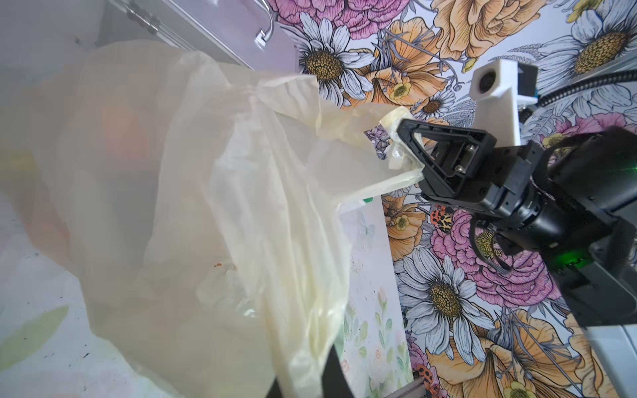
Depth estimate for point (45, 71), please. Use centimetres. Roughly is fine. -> 28
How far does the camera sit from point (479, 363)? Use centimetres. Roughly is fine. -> 65
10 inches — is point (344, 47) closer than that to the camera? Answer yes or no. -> No
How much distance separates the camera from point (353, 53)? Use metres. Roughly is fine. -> 0.59
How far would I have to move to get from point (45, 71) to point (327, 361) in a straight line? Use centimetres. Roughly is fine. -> 44
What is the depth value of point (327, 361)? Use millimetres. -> 64
